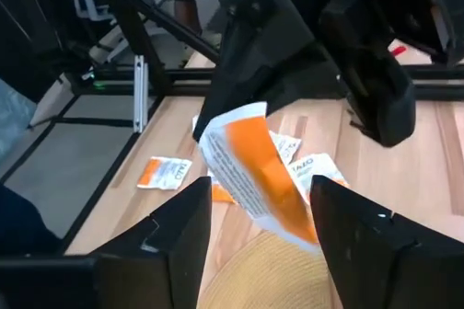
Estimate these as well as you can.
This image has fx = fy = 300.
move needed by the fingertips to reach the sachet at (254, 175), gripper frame Go 4 millimeters left, 3 millimeters up and 7 millimeters forward.
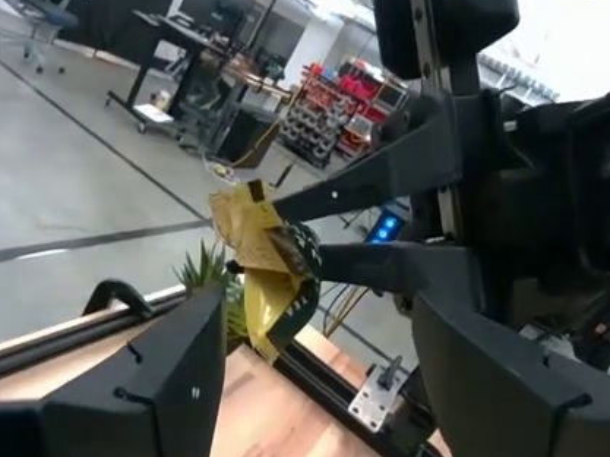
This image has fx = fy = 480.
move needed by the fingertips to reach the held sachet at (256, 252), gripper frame Go 18 millimeters left, 2 millimeters up and 28 millimeters forward.
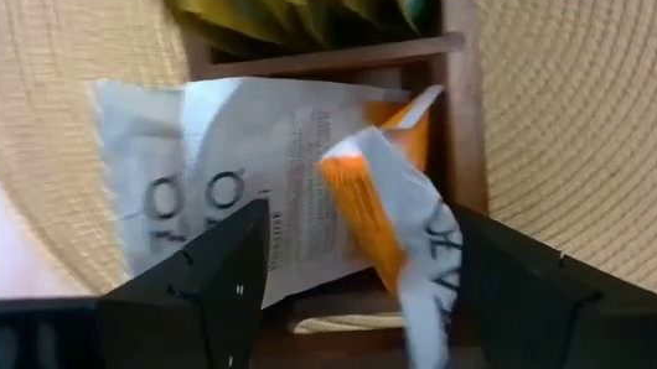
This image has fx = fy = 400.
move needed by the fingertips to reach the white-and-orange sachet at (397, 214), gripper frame Go 7 millimeters right, 9 millimeters up and 13 millimeters back.
